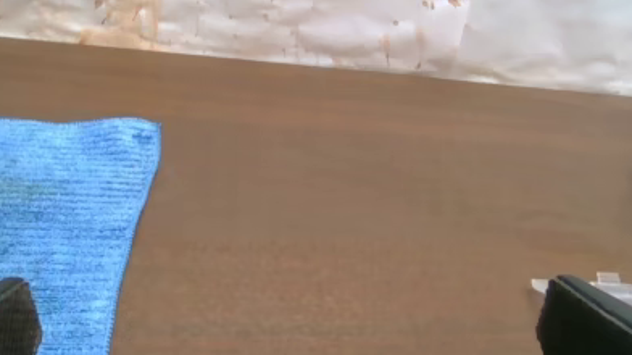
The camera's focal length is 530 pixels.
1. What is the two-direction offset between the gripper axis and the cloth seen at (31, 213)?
Move the gripper 17.7 centimetres left and 13.8 centimetres down.
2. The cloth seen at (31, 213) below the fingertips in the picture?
No.
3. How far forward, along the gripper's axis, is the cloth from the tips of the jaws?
About 20.0 centimetres.
